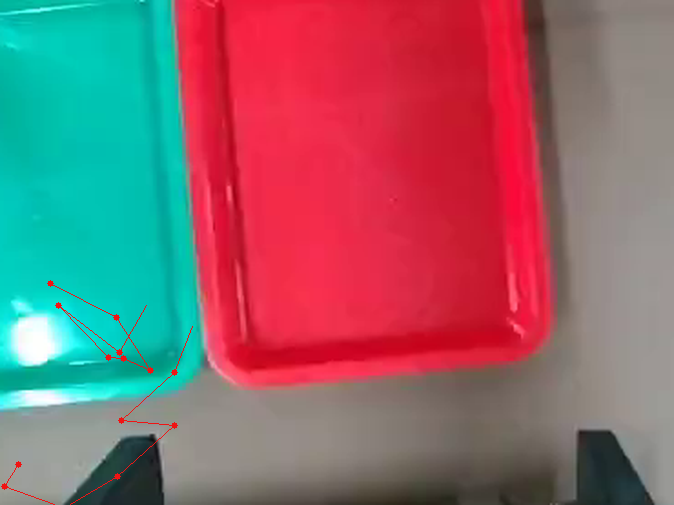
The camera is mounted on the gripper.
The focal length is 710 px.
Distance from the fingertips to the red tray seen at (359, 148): 415 millimeters.
